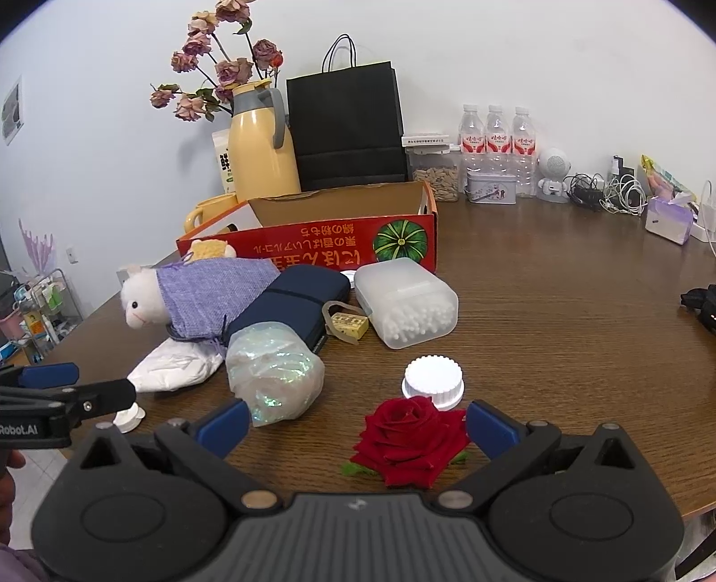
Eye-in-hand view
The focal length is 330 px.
camera distance: the point at (301, 370) less than the point at (340, 132)?
Options: Yes | No
Yes
From this vantage point, how far off is the point at (407, 268)?
Options: 44.9 cm | 28.6 cm
28.6 cm
Give me the depth of the point at (347, 101).
Options: 101.7 cm | 42.1 cm | 27.1 cm | 65.4 cm
65.4 cm
Let me know the depth of the point at (611, 445).
Options: 6.4 cm | 12.7 cm
6.4 cm
